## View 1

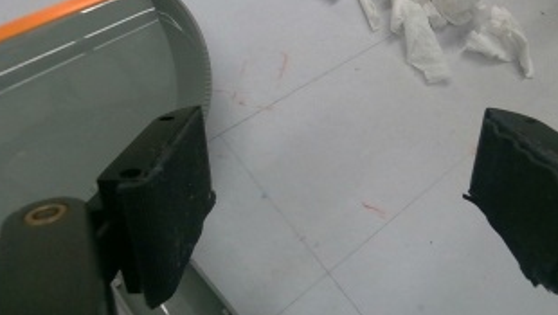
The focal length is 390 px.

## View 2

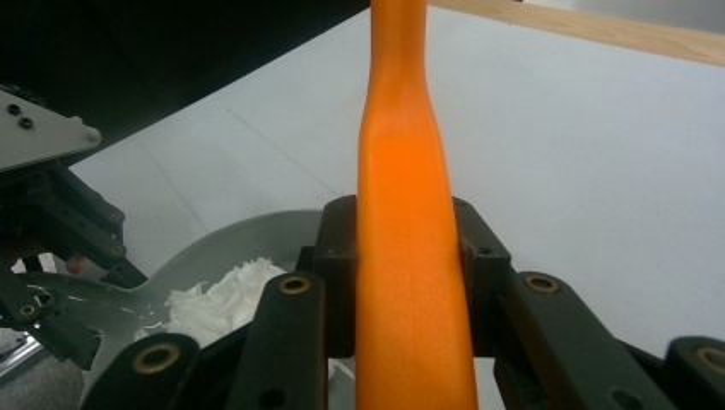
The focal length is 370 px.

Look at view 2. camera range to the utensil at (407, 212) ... 8.6 centimetres
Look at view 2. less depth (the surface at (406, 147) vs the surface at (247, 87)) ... the surface at (406, 147)
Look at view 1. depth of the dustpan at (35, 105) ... 21.1 centimetres
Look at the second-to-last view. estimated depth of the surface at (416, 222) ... 19.6 centimetres
